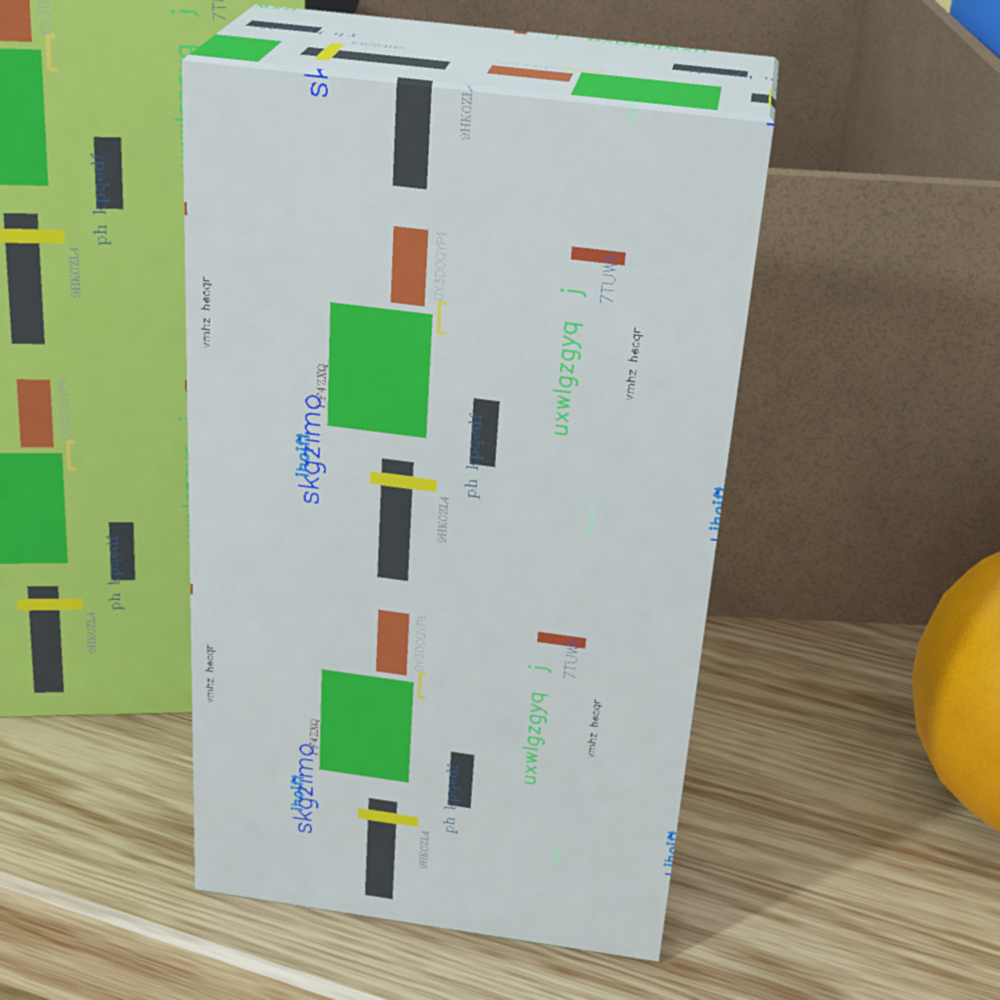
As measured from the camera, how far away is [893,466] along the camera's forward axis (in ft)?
1.494

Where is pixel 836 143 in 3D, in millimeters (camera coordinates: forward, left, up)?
(720, -134, 142)

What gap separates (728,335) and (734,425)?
0.157 m

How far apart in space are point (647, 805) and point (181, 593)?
12.4cm

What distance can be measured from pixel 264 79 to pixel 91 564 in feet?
0.483

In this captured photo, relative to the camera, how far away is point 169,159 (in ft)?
1.174

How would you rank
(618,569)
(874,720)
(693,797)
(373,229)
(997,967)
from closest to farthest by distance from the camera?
(373,229) < (618,569) < (997,967) < (693,797) < (874,720)

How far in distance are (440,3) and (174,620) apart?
1.184 feet

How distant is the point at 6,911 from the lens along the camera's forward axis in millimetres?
368

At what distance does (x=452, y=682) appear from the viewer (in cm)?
33.2

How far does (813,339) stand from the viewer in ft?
1.440

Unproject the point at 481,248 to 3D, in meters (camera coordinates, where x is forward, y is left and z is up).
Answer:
(0.293, 0.003, 0.041)

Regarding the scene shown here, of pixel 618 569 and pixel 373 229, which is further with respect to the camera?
pixel 618 569

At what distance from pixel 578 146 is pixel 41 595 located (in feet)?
0.590

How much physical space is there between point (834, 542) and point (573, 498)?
17.1cm

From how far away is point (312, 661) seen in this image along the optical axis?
335 mm

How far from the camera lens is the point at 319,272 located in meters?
0.300

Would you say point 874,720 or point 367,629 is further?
point 874,720

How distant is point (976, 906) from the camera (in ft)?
1.236

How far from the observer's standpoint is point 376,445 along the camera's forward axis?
1.025 feet

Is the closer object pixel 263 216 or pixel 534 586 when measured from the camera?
pixel 263 216

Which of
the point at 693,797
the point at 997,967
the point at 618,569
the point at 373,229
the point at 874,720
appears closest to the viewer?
the point at 373,229

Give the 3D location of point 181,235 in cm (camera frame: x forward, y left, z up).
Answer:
(36.5, 6.4, 5.4)
